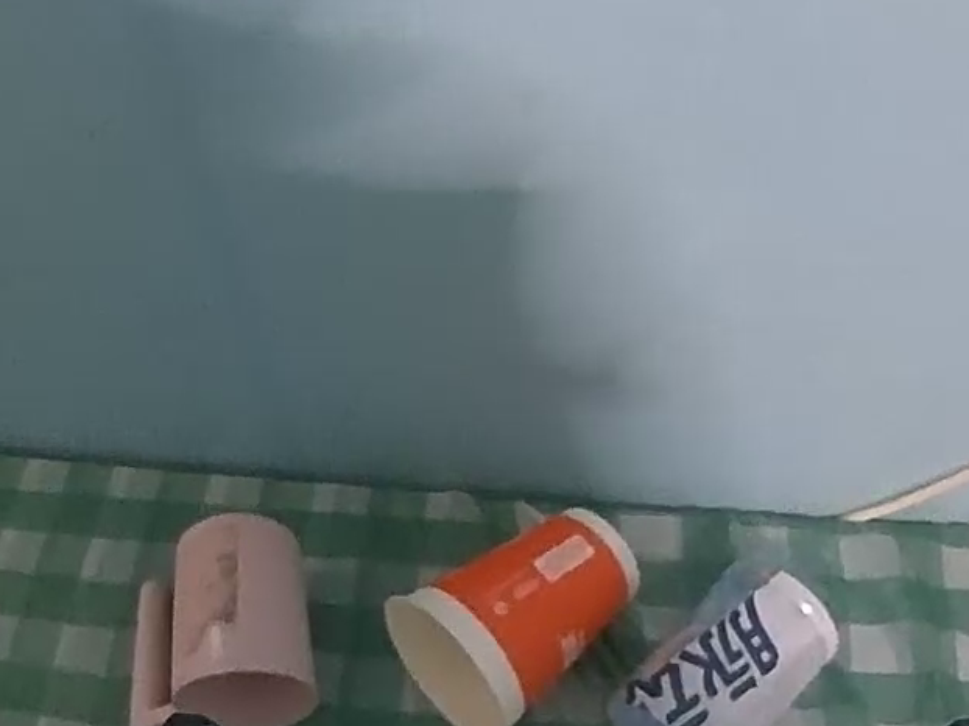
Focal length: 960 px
Would shifting the orange paper cup @ [486, 637] a little to the right in the picture bring it closer to the pink cup @ [228, 631] there?
no
If the orange paper cup @ [486, 637] drifted to the left in the image and the pink cup @ [228, 631] didn't move, would the two get closer horizontally?
yes
